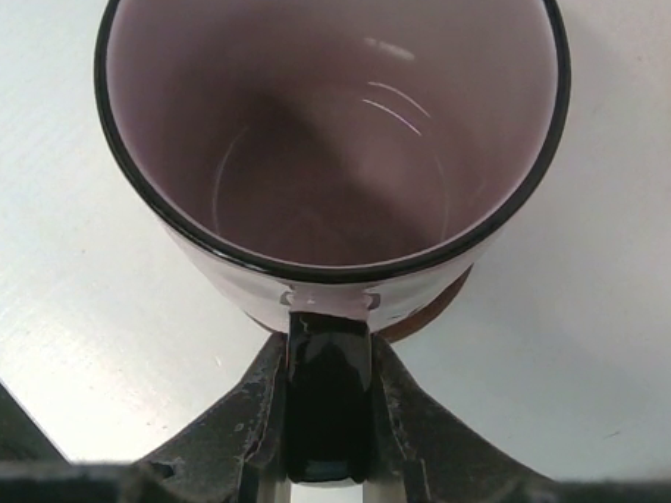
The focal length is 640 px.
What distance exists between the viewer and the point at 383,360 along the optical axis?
0.122 meters

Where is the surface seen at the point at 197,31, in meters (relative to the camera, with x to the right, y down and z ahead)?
(-0.031, -0.050, 0.145)

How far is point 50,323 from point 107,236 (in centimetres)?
3.4

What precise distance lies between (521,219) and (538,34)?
0.095 metres

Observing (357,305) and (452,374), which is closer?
(357,305)

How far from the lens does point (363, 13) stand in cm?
15.6

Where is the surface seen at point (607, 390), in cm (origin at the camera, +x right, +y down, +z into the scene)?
(8.5, 4.4, 19.5)

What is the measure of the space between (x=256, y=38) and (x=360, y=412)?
0.096 m

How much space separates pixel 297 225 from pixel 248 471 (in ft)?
0.372

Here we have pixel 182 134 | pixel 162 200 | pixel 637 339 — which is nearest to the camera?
pixel 162 200

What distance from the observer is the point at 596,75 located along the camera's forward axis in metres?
0.213

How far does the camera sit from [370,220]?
184 millimetres

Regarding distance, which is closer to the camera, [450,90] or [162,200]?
[162,200]

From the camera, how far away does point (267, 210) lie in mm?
178

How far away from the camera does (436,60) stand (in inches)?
6.09

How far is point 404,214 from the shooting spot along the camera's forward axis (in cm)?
18.5

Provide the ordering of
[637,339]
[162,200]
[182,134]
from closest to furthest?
[162,200]
[182,134]
[637,339]

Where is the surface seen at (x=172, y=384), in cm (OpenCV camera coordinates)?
(-5.3, 4.3, 20.3)

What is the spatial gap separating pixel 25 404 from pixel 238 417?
5.66 inches

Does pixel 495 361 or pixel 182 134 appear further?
pixel 495 361

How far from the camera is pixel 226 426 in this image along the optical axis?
0.090 m

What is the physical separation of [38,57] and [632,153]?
20.7 cm

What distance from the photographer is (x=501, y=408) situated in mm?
196
